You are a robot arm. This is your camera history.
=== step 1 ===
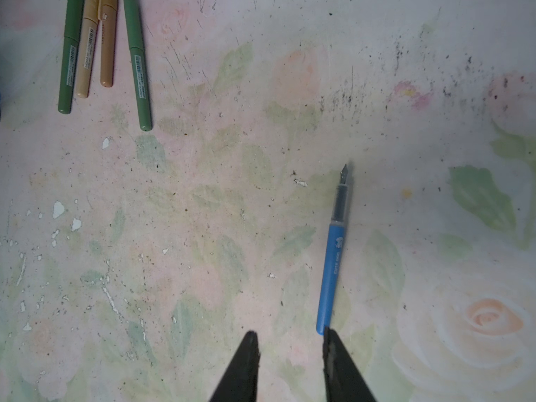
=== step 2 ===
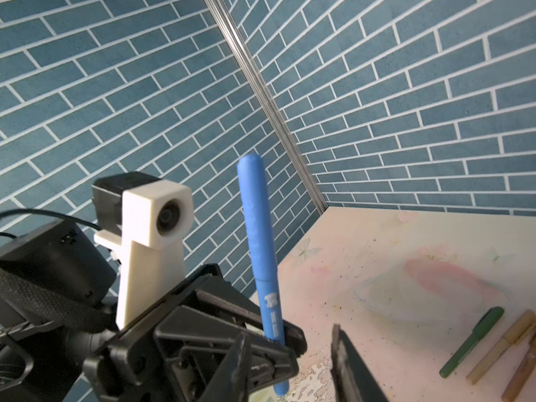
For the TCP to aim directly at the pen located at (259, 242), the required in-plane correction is 0.4 inches to the left and 1.0 inches up.
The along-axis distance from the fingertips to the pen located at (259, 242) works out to 1.1 inches.
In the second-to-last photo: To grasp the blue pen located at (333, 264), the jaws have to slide right.
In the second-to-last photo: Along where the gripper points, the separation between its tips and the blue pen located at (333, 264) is 3.3 inches.
